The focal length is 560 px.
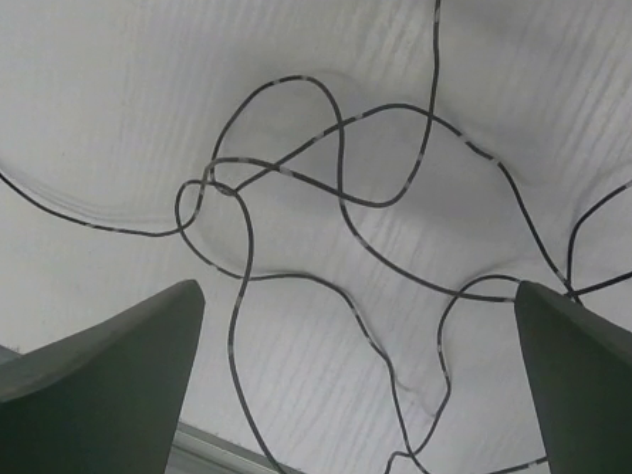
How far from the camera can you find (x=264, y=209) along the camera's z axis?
0.676 feet

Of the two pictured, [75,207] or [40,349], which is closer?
[40,349]

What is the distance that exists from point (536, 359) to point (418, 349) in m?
0.083

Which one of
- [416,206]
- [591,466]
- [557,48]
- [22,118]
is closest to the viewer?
[591,466]

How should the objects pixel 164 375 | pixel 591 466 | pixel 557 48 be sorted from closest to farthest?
pixel 591 466 < pixel 164 375 < pixel 557 48

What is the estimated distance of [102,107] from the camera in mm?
207

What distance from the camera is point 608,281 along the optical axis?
0.603 ft

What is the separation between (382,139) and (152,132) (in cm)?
8.4

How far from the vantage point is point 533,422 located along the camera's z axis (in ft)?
0.692

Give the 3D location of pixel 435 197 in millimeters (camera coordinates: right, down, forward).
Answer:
(41, -13, 189)

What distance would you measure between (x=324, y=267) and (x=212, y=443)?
107 mm

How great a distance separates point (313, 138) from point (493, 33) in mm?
68

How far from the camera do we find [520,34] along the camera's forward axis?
0.164m

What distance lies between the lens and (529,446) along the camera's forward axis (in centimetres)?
21.5

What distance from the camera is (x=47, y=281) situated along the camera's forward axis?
9.59 inches

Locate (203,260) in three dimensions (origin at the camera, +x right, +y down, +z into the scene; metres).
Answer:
(-0.043, 0.009, 0.221)

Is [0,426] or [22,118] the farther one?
[22,118]

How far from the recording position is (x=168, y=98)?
0.200m

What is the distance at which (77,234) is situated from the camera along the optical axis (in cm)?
23.1

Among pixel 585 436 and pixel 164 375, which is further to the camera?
pixel 164 375

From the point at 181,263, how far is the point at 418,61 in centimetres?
11.9

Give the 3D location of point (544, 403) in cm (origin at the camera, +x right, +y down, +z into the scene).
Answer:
(5.3, 3.9, 12.4)

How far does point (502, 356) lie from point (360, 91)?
111 mm
